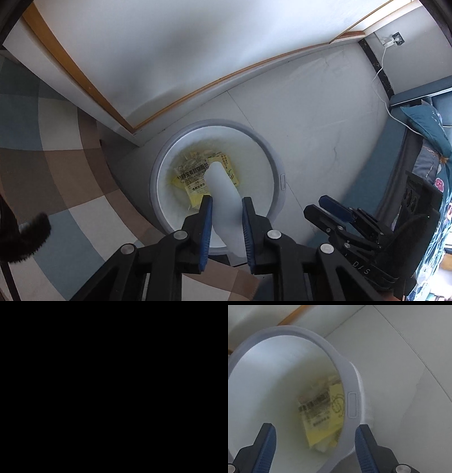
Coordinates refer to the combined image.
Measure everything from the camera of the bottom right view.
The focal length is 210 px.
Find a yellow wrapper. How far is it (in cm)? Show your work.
Location: (323, 414)
Edges: (318, 385), (329, 450)
Apparent size = √((329 − 318)² + (450 − 385)²) = 66 px
True size ≈ 12.7 cm
Distance = focal length × true size / apparent size = 210 × 12.7 / 66 = 40.4 cm
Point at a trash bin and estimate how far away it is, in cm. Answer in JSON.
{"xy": [289, 407], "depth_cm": 40.9}
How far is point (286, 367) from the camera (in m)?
0.346
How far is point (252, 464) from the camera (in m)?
0.081
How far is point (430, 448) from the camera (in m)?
0.332
